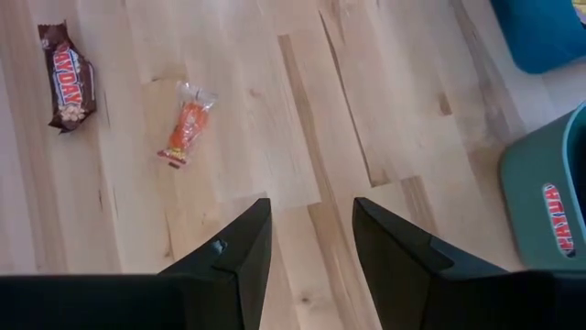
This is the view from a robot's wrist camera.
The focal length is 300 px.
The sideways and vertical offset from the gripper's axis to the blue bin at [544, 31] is 7 inches to the right and 3 inches up.
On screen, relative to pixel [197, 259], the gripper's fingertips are higher.
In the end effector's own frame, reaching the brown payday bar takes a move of 8 inches to the left, 2 inches up and 6 inches forward.
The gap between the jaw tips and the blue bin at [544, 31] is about 10 inches.
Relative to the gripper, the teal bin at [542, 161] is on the right.
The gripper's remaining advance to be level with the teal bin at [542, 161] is 3 inches.
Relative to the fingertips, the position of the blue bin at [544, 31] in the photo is higher.
